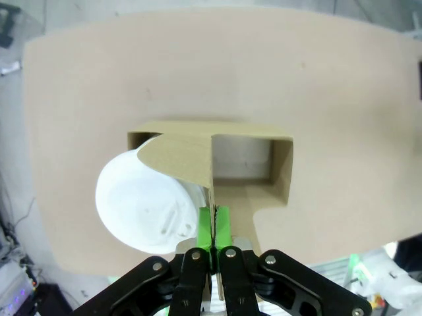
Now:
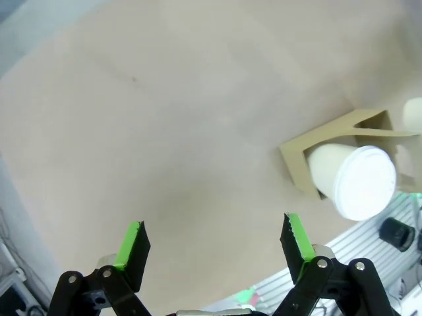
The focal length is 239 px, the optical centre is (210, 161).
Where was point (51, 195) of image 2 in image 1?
[51, 148]
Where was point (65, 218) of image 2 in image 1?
[55, 170]
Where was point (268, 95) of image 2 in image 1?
[246, 145]
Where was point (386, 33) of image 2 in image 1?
[385, 129]
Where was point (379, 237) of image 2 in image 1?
hidden
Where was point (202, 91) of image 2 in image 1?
[196, 121]
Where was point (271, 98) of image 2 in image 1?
[248, 148]
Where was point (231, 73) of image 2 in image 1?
[225, 116]
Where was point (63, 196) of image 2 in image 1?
[60, 153]
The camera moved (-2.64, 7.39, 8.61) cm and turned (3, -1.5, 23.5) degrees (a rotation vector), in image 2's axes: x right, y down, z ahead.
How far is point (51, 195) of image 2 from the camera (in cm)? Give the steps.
Match in image 1: (51, 148)
Lens distortion: too large to triangulate
Depth: about 37.4 cm
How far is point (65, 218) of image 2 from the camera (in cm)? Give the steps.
Match in image 1: (55, 170)
Lens distortion: too large to triangulate
Depth: about 38.1 cm
